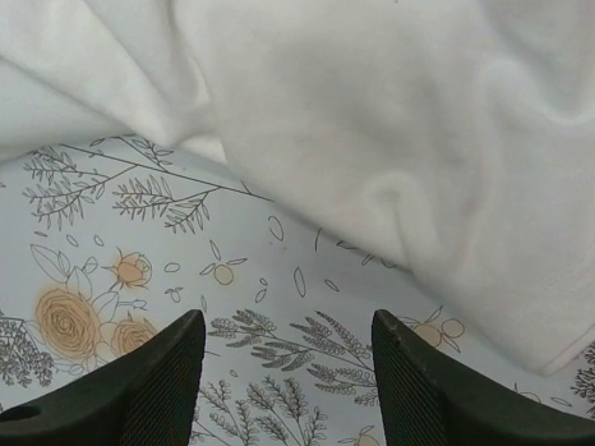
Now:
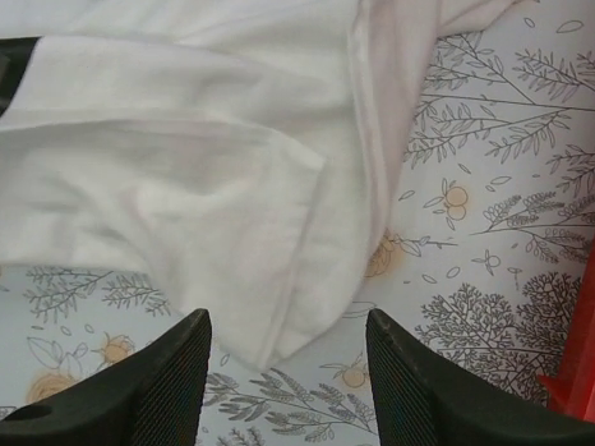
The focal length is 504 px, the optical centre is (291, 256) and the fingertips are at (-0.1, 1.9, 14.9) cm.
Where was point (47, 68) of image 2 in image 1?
out of view
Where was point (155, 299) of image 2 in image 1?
[176, 212]
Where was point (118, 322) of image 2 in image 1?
[131, 236]
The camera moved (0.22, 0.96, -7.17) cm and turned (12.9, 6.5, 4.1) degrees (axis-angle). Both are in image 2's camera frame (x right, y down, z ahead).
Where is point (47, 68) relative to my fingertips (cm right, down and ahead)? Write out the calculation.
Same point in image 1: out of view, so can't triangulate
Depth ≈ 25.9 cm
Right of the camera ≈ -12.7 cm
Down from the camera ≈ -9.8 cm
Offset = (right, down, depth) - fingertips = (-12.7, -9.8, 25.9) - (-0.1, 1.9, 14.9) = (-12.6, -11.7, 11.0) cm
Between the fingers? no
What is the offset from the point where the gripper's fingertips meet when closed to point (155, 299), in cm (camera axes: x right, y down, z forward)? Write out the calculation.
Same point in image 1: (176, 212)
Lens distortion: small
Corrected for the turn = (176, 212) rotated by (-12.9, -6.5, -4.1) degrees = (114, 337)
Disparity in x = 114 - 155 = -41 px
Pixels from centre = 114 - 291 = -177 px
Depth = (focal length × move right - pixels from centre × move ahead) / disparity = (504 × 0.22 - (-177) × (-7.17)) / (-41) = (110.88 - 1269.09) / (-41) = -1158.21 / (-41) = 28.2 cm
Right of the camera = (x - centre x) × depth / focal length = (155 - 291) × 28.2 / 504 = -7.6 cm
Down from the camera = (y - centre y) × depth / focal length = (299 - 256) × 28.2 / 504 = 2.4 cm
Offset = (right, down, depth) - fingertips = (-7.6, 2.4, 28.2) - (-0.1, 1.9, 14.9) = (-7.5, 0.5, 13.3) cm
Between the fingers? no
